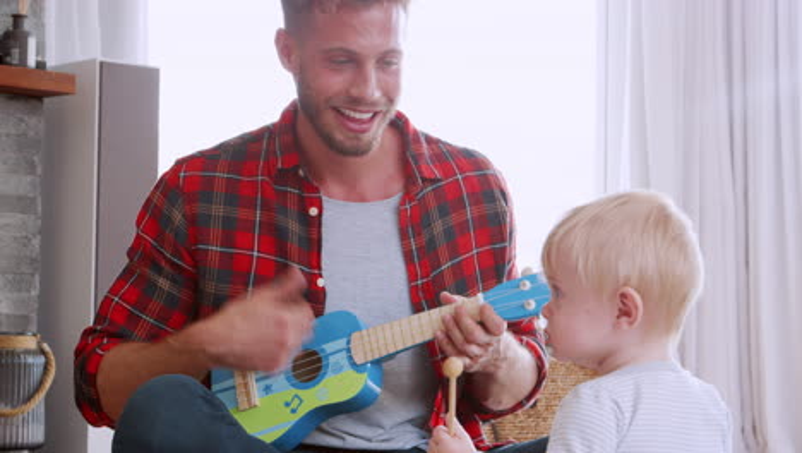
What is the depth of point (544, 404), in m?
3.670
